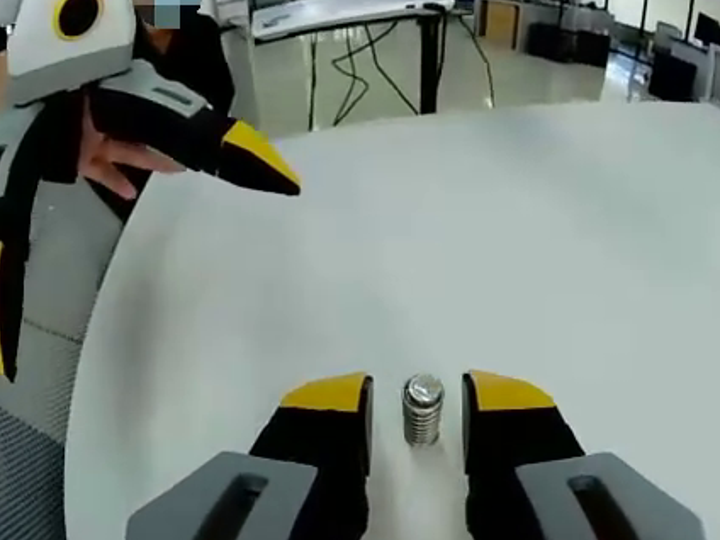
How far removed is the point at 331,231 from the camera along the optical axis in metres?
0.282

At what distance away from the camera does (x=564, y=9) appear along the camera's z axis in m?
3.006

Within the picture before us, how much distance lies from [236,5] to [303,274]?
16.252 feet

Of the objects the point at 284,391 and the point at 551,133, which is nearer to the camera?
the point at 284,391

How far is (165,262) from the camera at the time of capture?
0.274 m

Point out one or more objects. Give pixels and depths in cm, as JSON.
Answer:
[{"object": "short metal pin", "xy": [423, 410], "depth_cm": 12.1}]

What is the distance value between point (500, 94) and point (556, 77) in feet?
3.597

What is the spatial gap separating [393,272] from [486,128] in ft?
0.888

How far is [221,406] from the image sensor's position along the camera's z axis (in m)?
0.182

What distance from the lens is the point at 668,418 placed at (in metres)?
0.133

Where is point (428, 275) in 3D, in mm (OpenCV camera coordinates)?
(46, 4, 238)

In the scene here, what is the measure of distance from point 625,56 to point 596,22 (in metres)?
0.633

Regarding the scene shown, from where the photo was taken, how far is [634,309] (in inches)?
7.47

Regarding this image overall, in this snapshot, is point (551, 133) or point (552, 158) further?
point (551, 133)

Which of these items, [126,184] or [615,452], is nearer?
[615,452]

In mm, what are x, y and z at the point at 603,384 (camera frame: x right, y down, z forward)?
(132, 69, 161)

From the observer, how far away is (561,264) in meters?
0.230

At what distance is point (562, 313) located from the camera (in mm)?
201
